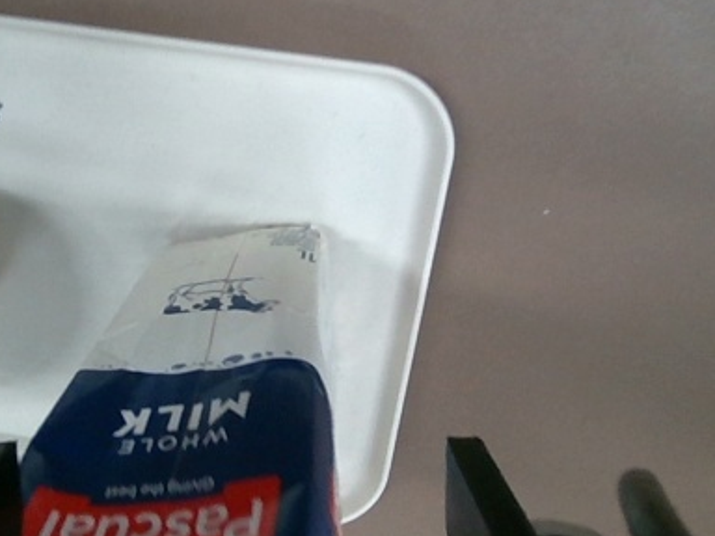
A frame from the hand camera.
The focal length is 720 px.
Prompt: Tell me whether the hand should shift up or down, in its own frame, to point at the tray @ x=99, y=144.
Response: Up.

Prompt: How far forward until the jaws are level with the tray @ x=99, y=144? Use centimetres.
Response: Around 14.8 cm.

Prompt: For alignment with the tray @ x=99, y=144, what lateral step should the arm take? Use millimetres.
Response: Left 64 mm.

